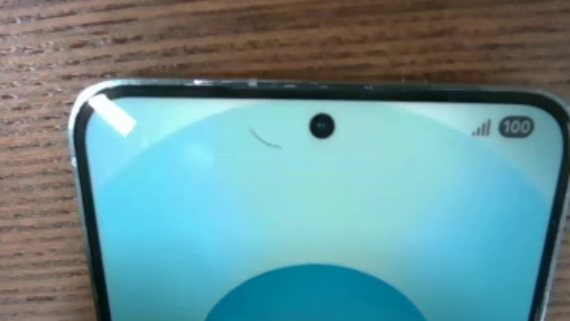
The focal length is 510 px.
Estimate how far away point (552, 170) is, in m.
0.07
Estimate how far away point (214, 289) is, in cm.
7.8
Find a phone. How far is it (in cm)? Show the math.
Pixel: (323, 218)
Edge pixels: (95, 297), (545, 297)
Size in pixels = 545 − 95 = 450 px
Physical size ≈ 7.1 cm
Distance = focal length × physical size ÷ size in pixels = 510 × 7.1 ÷ 450 = 8.0 cm
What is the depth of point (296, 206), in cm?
7.4
